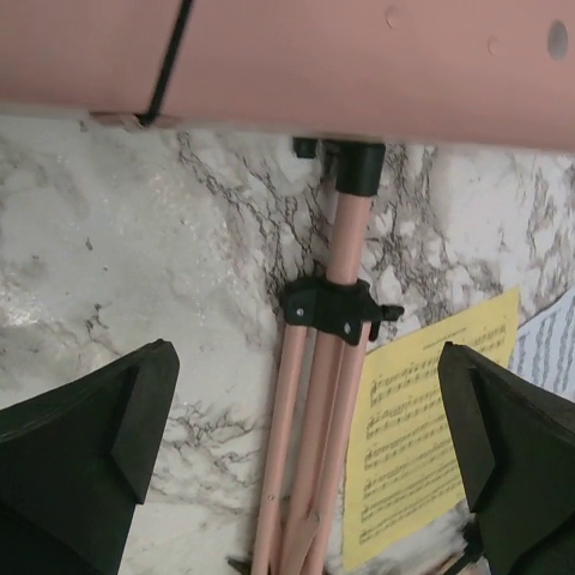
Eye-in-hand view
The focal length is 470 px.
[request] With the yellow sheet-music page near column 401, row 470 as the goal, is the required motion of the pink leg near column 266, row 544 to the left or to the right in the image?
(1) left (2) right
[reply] 2
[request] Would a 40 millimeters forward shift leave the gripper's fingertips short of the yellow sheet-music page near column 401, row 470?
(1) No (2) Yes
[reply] 2
